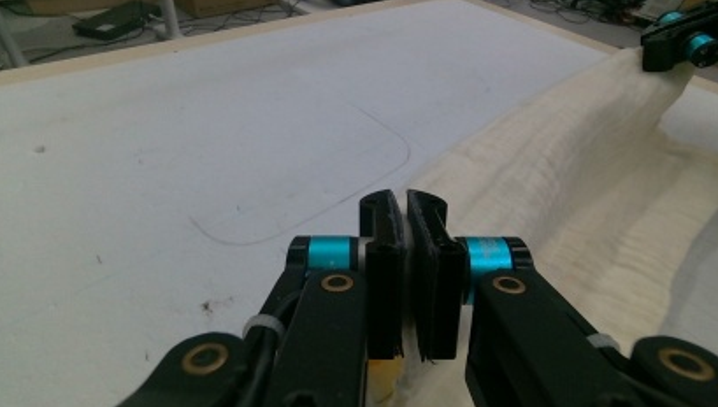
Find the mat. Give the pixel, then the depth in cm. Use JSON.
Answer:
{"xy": [165, 153], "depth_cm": 23.1}

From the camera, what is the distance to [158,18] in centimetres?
193.4

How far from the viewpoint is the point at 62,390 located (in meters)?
0.13

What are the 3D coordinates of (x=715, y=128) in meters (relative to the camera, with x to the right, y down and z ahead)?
(0.305, -0.064, 0.322)

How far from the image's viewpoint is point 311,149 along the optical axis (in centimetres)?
24.7

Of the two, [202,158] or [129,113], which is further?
[129,113]

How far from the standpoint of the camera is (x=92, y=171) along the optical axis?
0.21 meters

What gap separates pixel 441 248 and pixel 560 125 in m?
0.15

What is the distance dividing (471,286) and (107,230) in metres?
0.18

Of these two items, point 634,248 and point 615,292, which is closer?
point 615,292

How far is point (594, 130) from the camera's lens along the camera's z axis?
0.20 meters

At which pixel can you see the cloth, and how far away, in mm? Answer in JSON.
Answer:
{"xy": [587, 197], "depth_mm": 229}

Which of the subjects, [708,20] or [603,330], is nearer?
[603,330]

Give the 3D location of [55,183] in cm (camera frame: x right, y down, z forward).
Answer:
(-16.3, -1.1, 20.4)

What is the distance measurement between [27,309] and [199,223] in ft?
0.24

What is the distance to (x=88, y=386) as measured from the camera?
135 mm

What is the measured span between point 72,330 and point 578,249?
238 millimetres

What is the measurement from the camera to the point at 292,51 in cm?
35.3

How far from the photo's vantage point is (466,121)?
29.1cm
